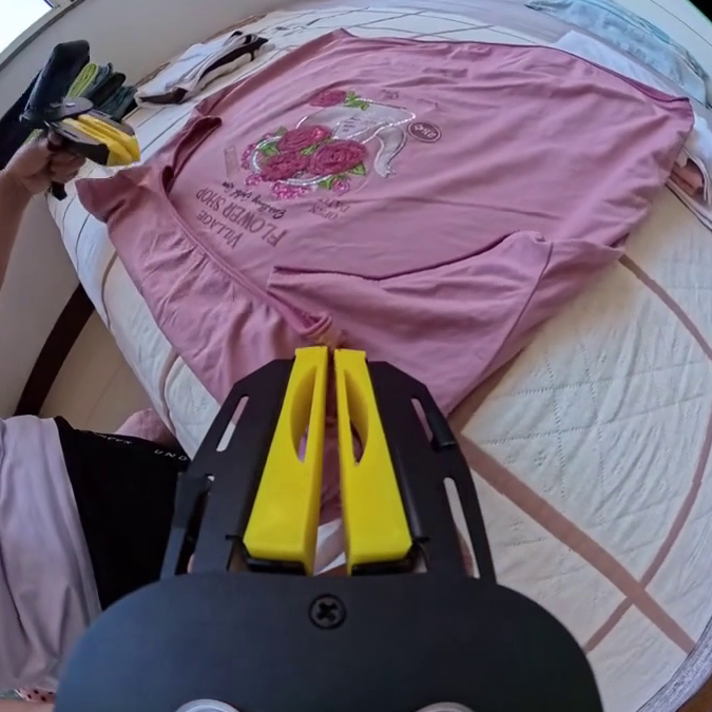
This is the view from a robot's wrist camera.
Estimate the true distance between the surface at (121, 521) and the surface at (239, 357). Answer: I'd say 30.8 cm.
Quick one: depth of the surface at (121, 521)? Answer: I'd estimate 26.2 cm.
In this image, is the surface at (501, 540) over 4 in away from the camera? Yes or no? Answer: Yes.
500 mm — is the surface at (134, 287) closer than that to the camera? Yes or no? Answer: Yes.
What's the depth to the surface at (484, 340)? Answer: The surface at (484, 340) sits about 16.8 cm away.
